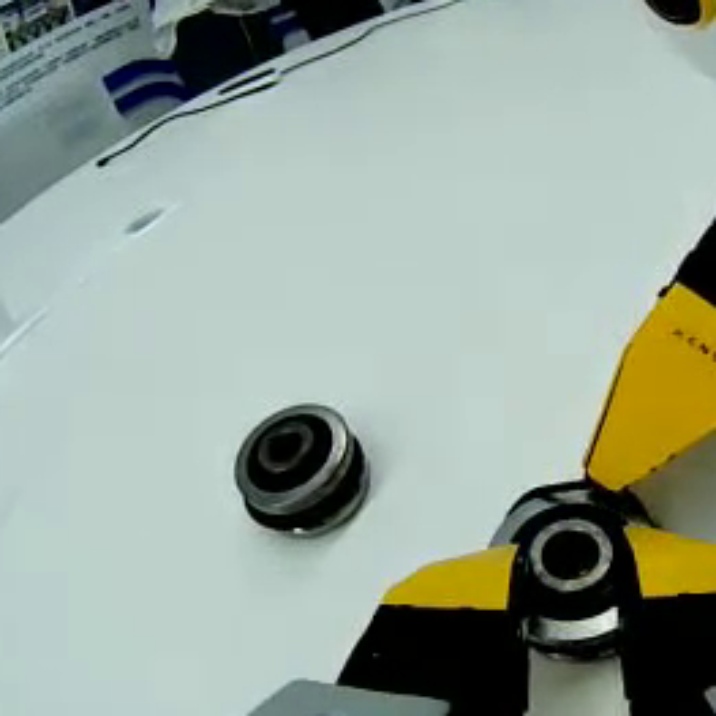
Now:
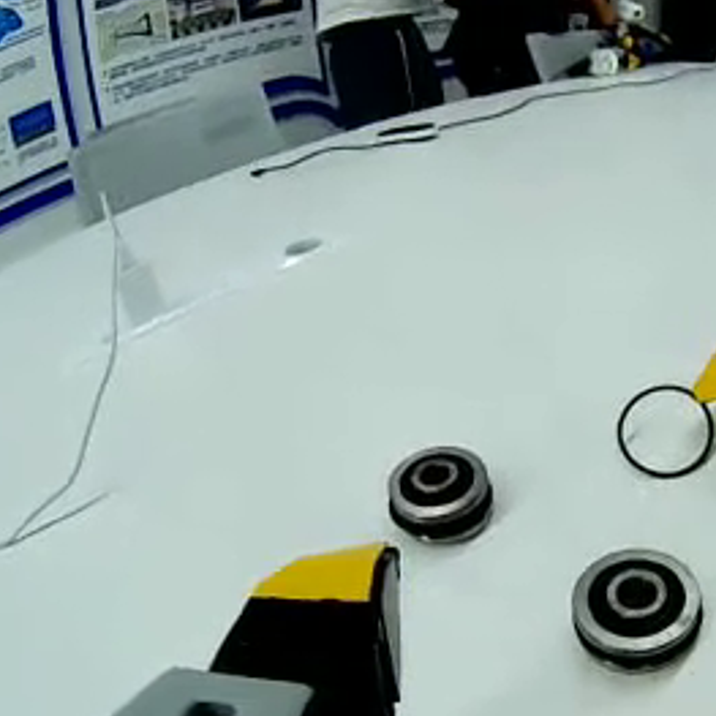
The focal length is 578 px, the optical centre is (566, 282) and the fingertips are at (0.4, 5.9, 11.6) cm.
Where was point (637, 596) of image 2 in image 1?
[571, 560]
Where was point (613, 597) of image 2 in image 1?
[540, 567]
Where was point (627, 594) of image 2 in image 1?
[557, 560]
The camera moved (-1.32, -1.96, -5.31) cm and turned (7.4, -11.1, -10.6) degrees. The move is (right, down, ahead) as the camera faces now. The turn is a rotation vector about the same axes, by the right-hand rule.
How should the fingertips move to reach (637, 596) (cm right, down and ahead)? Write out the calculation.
Match in image 1: (571, 560)
Lens distortion: too large to triangulate
Depth ≈ 16.3 cm
Right of the camera ≈ 2.2 cm
Down from the camera ≈ 9.9 cm
From the fingertips = (right, down, depth) - fingertips = (2.2, 9.9, 16.3) - (0.4, 5.9, 11.6) = (1.8, 4.0, 4.7) cm
Between the fingers? no
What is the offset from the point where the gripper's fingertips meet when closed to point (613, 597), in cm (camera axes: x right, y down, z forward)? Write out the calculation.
Match in image 1: (540, 567)
Lens distortion: too large to triangulate
Depth ≈ 16.2 cm
Right of the camera ≈ 1.5 cm
Down from the camera ≈ 9.9 cm
From the fingertips = (right, down, depth) - fingertips = (1.5, 9.9, 16.2) - (0.4, 5.9, 11.6) = (1.1, 4.0, 4.6) cm
Between the fingers? no
